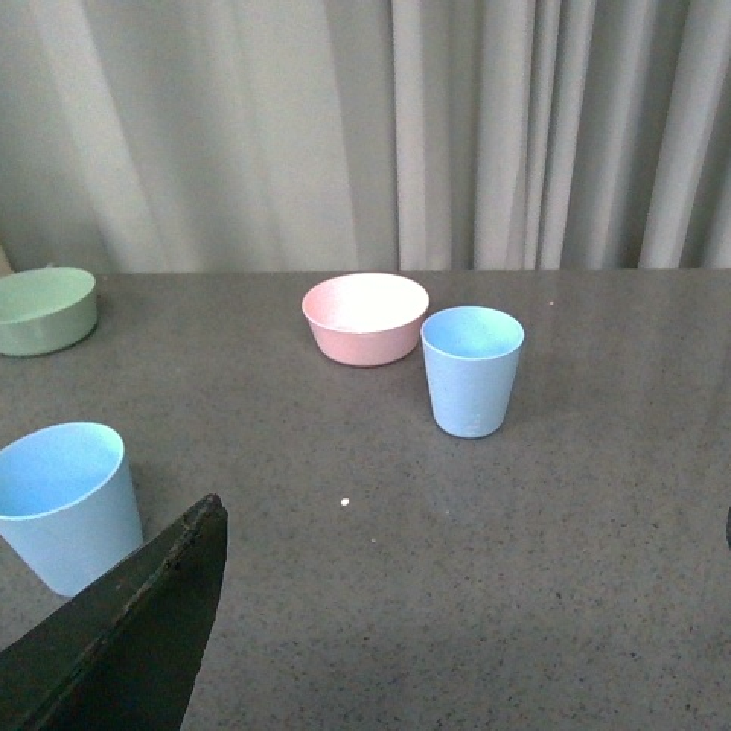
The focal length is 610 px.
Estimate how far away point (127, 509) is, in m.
0.356
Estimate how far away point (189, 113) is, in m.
0.663
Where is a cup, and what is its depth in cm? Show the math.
Position in the image: (471, 341)
Opposite edges: (472, 306), (472, 437)
Apparent size = 437 − 306 = 131 px
Actual size ≈ 10.5 cm
Distance from the camera = focal length × actual size ÷ apparent size = 610 × 10.5 ÷ 131 = 48.9 cm
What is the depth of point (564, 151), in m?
0.655
